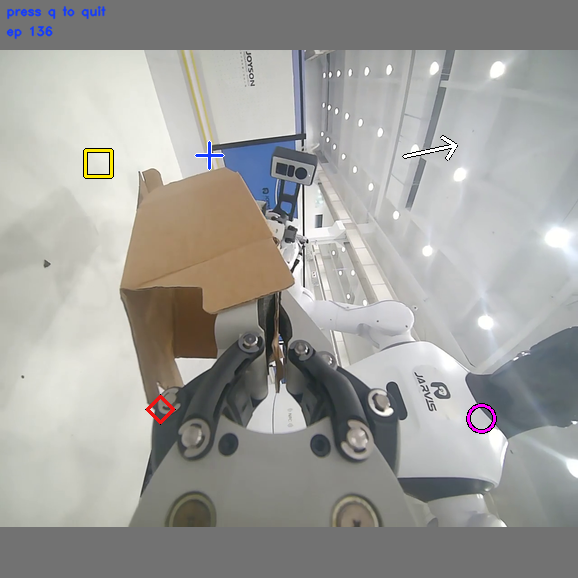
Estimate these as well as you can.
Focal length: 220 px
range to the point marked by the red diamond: 0.2ft.
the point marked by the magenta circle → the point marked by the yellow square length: 2.4ft.
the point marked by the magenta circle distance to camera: 1.2ft.
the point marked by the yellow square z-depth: 0.9ft.
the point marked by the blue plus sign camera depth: 8.5ft.
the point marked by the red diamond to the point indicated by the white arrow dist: 17.9ft.
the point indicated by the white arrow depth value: 11.7ft.
